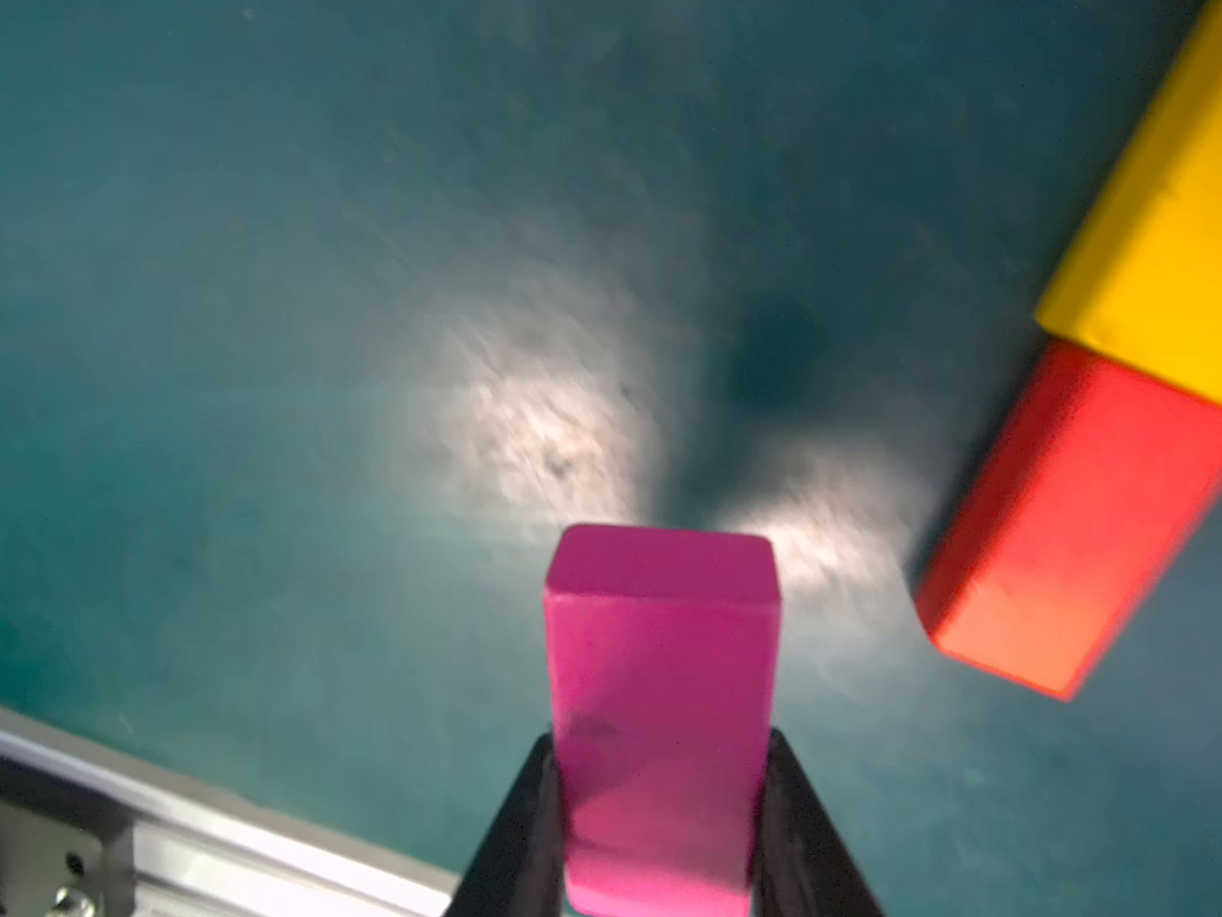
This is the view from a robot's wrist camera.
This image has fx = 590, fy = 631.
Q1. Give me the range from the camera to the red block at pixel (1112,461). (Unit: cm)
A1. 10.3

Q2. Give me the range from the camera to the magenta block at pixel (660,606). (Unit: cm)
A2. 7.0

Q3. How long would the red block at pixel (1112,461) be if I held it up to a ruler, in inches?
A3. 2.3

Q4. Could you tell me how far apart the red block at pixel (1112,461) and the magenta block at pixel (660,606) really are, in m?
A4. 0.089

